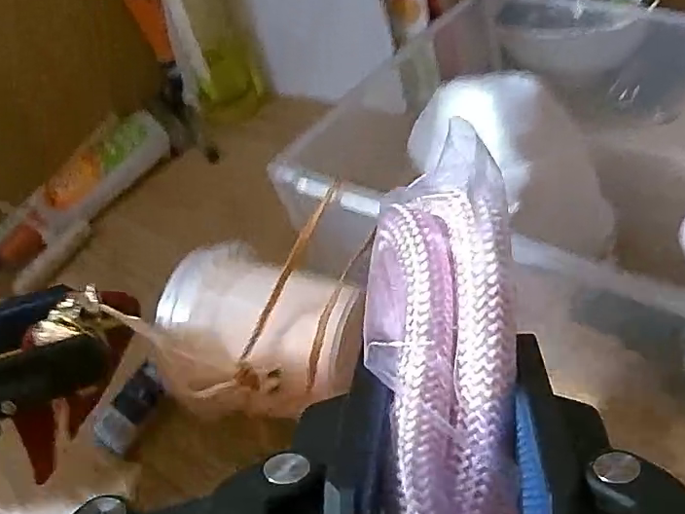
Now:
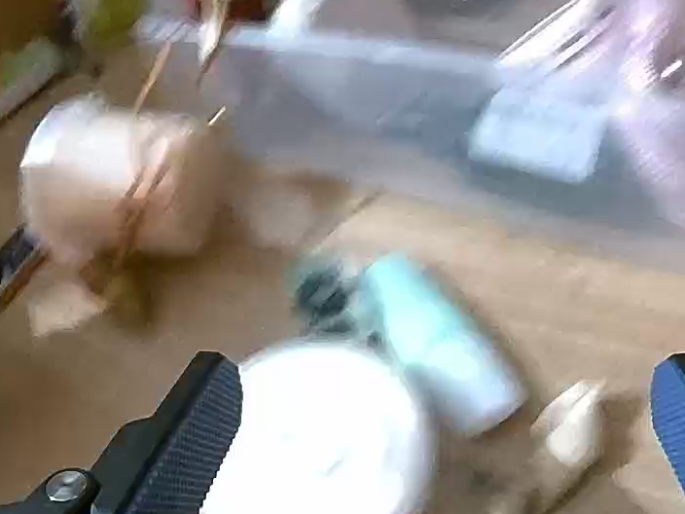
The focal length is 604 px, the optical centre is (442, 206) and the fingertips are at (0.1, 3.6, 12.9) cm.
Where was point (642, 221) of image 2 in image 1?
out of view
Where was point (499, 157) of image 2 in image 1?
out of view
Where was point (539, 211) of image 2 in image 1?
out of view
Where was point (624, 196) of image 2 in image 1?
out of view
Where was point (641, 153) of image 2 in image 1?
out of view
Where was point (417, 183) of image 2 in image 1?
[602, 372]
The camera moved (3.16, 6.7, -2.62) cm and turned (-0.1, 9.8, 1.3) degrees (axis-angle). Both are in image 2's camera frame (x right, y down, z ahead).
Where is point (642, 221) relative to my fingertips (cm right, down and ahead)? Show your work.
In image 1: out of view, so can't triangulate
Depth by eye ≈ 19.5 cm
Right of the camera ≈ 6.7 cm
Down from the camera ≈ 0.5 cm
Offset = (right, down, depth) - fingertips = (6.7, 0.5, 19.5) - (0.1, 3.6, 12.9) = (6.6, -3.1, 6.6) cm
Between the fingers? no
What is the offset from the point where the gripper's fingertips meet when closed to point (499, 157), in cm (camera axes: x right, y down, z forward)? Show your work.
In image 1: out of view, so can't triangulate
Depth by eye ≈ 20.4 cm
Right of the camera = (x - centre x) · depth / focal length = (499 - 442) · 20.4 / 604 = 1.9 cm
Down from the camera = (y - centre y) · depth / focal length = (157 - 206) · 20.4 / 604 = -1.7 cm
Offset = (right, down, depth) - fingertips = (1.9, -1.7, 20.4) - (0.1, 3.6, 12.9) = (1.8, -5.3, 7.5) cm
Between the fingers? no
